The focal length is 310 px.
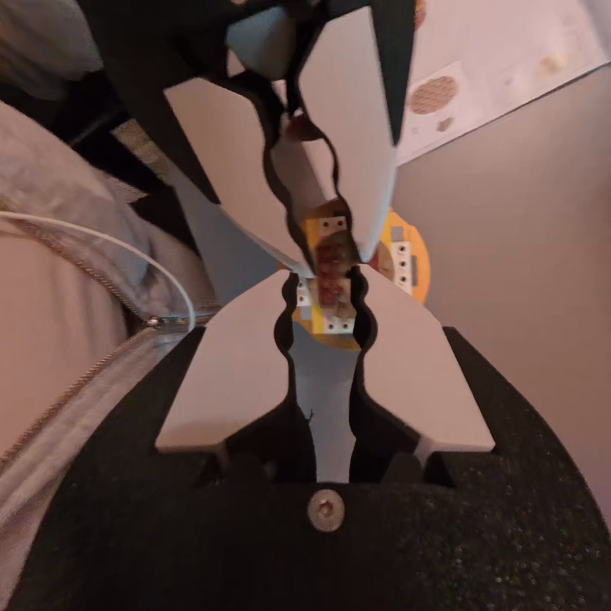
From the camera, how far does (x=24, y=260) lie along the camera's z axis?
0.15 metres

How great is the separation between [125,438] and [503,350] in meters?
0.23

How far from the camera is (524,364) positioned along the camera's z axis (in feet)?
0.67

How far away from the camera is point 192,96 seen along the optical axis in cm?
10.2

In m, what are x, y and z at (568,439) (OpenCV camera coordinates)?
(0.183, 0.092, 0.202)

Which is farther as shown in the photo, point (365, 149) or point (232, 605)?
point (365, 149)

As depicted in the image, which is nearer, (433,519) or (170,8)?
(433,519)

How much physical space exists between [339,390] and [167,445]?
18.6 cm

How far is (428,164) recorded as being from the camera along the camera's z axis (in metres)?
0.21

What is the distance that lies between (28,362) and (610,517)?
1.155 ft

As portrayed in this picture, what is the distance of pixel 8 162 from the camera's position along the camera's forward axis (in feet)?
0.50

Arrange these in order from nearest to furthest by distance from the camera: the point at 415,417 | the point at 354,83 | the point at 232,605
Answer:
the point at 232,605 < the point at 415,417 < the point at 354,83

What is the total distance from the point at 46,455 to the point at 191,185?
0.650ft

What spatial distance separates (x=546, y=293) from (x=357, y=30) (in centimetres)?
19.9

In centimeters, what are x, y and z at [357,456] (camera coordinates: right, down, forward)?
(4.2, 11.5, 23.9)

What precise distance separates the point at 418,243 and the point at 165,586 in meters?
0.15

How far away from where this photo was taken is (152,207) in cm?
41.1

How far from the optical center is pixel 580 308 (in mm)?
193

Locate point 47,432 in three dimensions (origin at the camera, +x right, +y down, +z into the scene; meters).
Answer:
(-0.105, 0.052, 0.139)

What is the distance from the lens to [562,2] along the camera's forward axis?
179 millimetres

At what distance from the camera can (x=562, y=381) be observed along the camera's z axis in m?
0.20

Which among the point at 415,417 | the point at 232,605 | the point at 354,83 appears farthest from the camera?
the point at 354,83

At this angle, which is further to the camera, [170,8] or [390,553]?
[170,8]
